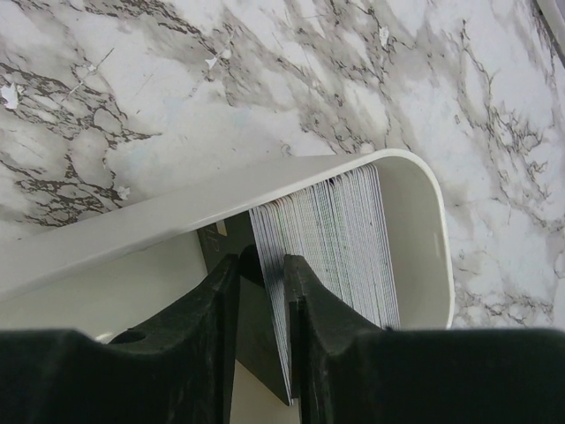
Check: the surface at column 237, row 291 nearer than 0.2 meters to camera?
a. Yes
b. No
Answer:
a. Yes
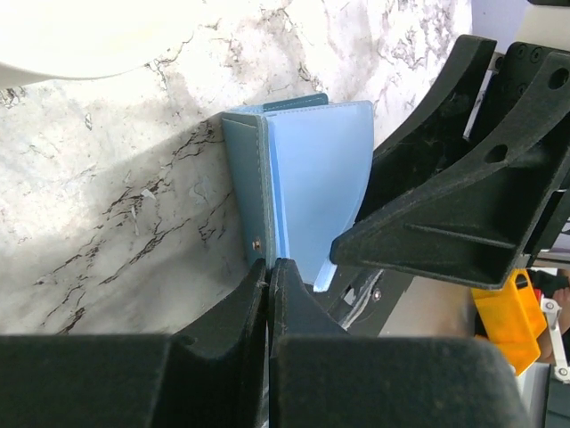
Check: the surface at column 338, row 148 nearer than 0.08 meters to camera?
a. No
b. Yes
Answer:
a. No
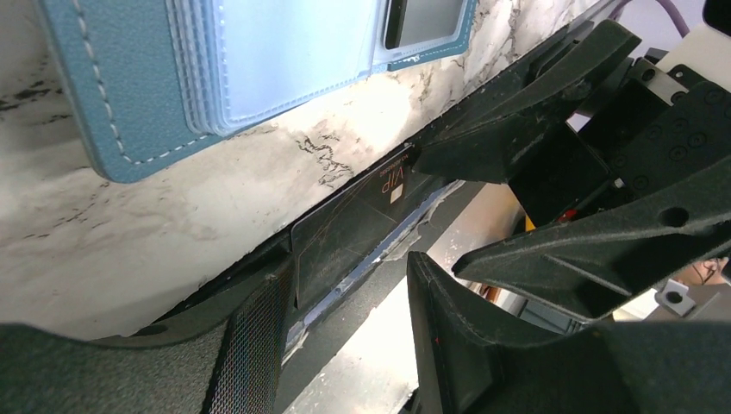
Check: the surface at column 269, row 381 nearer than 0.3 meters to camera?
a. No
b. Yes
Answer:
b. Yes
